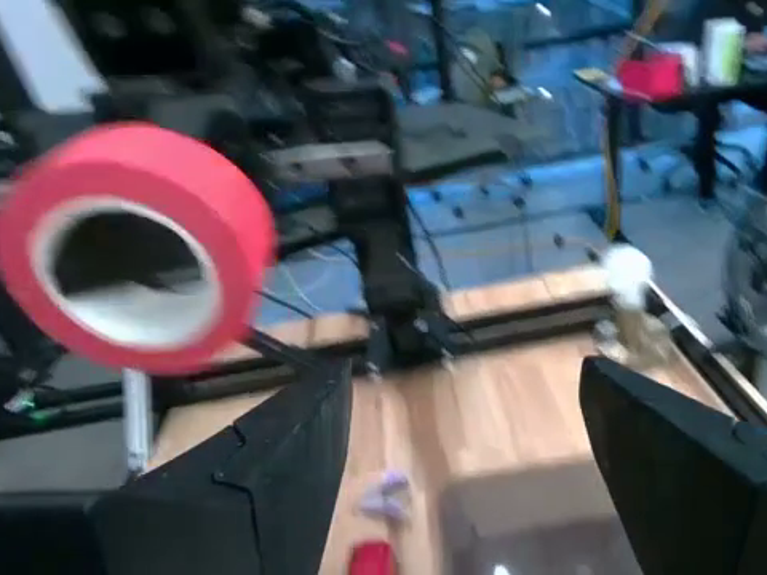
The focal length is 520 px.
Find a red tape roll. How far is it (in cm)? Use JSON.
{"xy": [133, 170], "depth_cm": 11.7}
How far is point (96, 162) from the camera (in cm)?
11.7
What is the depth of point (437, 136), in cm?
129.6
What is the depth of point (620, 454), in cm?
8.8
